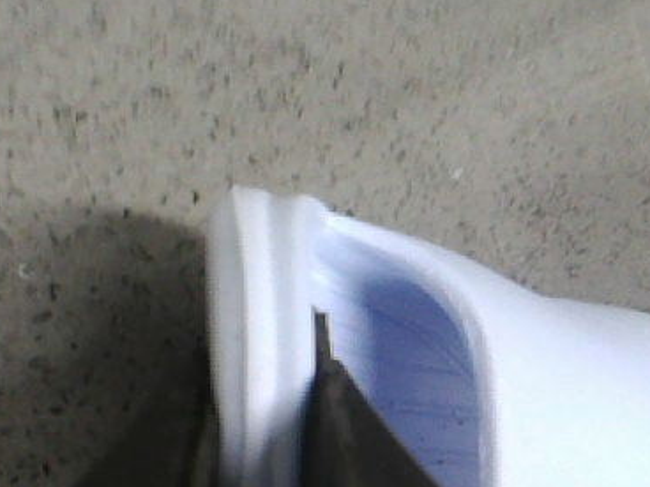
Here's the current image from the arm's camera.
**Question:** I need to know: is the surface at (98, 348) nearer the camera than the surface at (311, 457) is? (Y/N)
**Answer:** N

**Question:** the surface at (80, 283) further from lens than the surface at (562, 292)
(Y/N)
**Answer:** N

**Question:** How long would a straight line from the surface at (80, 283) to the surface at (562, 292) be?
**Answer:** 0.177 m

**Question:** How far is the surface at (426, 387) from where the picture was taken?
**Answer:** 0.169 m

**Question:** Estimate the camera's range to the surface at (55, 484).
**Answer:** 0.147 m

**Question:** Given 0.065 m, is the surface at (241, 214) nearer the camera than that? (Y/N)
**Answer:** N

